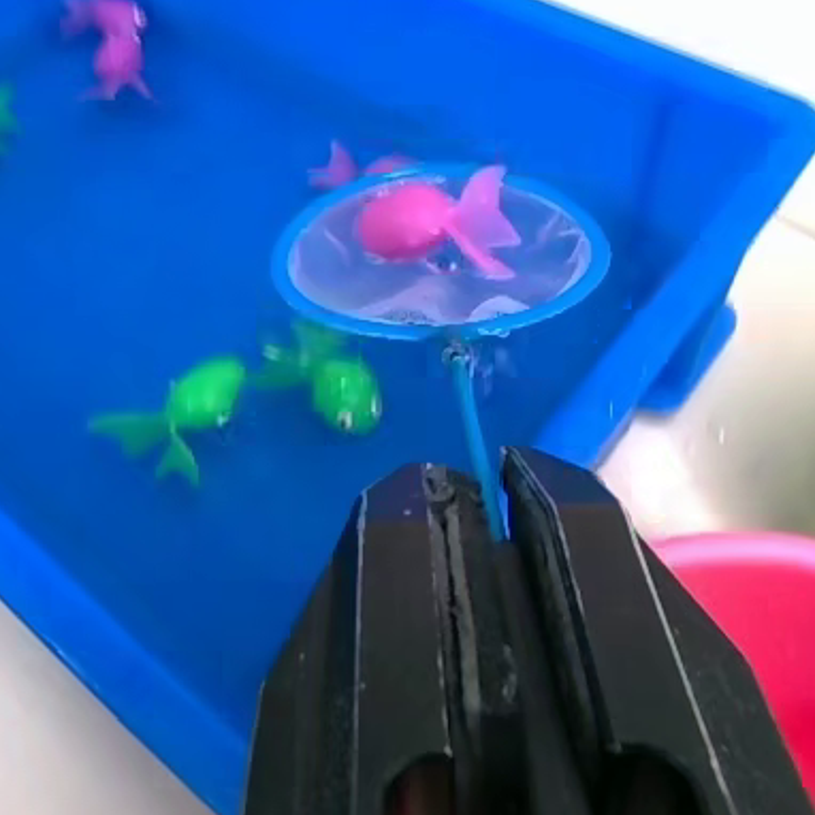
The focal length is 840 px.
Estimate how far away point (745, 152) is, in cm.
21.2
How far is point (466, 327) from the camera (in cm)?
17.8
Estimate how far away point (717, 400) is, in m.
0.24
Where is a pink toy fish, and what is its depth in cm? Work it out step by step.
Pixel: (406, 225)
Edges: (364, 248), (507, 221)
Size in pixels = sqrt((507 - 364)^2 + (248 - 221)^2) = 146 px
Physical size: about 3.5 cm
Distance = focal length * physical size / size in pixels = 840 * 3.5 / 146 = 20.1 cm
